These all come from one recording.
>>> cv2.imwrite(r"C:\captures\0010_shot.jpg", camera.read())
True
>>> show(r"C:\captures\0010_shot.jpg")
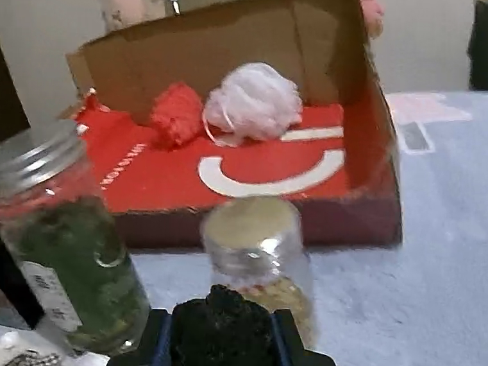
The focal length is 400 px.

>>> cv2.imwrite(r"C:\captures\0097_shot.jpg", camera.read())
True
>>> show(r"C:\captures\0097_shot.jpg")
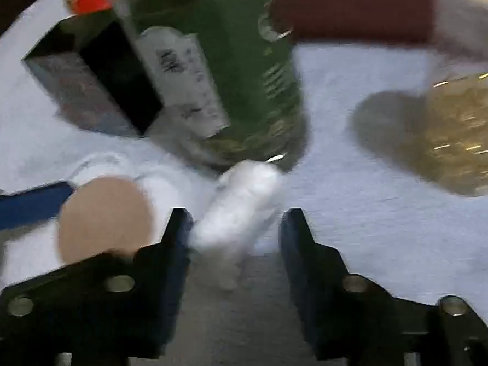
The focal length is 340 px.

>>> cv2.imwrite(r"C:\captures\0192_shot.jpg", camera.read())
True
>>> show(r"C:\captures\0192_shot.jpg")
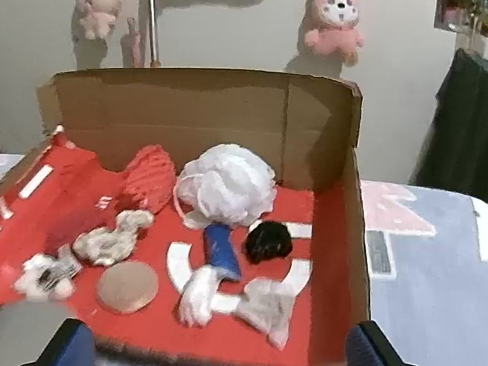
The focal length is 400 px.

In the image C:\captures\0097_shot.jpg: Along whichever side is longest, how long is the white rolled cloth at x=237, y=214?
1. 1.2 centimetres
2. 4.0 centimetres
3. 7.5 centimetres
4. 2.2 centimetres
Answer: 2.
